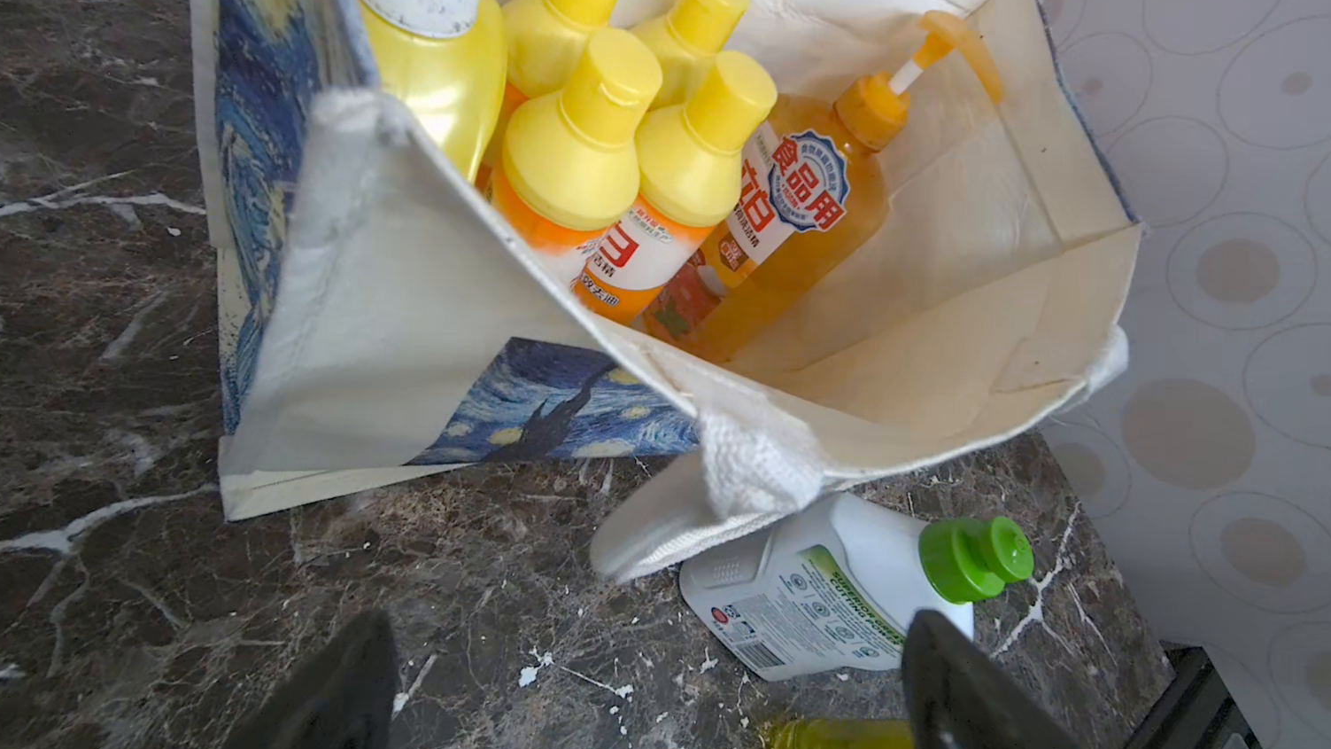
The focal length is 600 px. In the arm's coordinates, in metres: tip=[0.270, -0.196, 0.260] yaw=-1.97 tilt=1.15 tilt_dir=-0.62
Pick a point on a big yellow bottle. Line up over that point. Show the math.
Big yellow bottle: pixel (811, 198)
Where the gripper would land: (401, 726)
Error right in the image ≈ 0.134 m
Error up in the image ≈ 0.218 m
Image right, in the arm's axes = (cos(yaw), sin(yaw)) = (cos(-1.97), sin(-1.97)) = (-0.389, -0.921)
Image up, in the arm's axes = (-sin(yaw), cos(yaw)) = (0.921, -0.389)
Move = error right × image right + error up × image up = 0.134 × (-0.389, -0.921) + 0.218 × (0.921, -0.389) = (0.149, -0.208) m
New position = tip + move = (0.270, -0.196) + (0.149, -0.208) = (0.419, -0.404) m
Distance to move = √(0.149² + (-0.208)²) = 0.256 m
Lined up before moving (within 0.02 m)? 0.256 ≥ 0.02, so no
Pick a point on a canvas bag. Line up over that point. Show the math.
Canvas bag: pixel (410, 357)
Where the gripper would land: (401, 726)
Error right in the image ≈ -0.043 m
Error up in the image ≈ 0.069 m
Image right, in the arm's axes = (cos(yaw), sin(yaw)) = (cos(-1.97), sin(-1.97)) = (-0.389, -0.921)
Image up, in the arm's axes = (-sin(yaw), cos(yaw)) = (0.921, -0.389)
Move = error right × image right + error up × image up = -0.043 × (-0.389, -0.921) + 0.069 × (0.921, -0.389) = (0.080, 0.013) m
New position = tip + move = (0.270, -0.196) + (0.080, 0.013) = (0.350, -0.183) m
Distance to move = √(0.080² + 0.013²) = 0.081 m
Lined up before moving (within 0.02 m)? 0.081 ≥ 0.02, so no
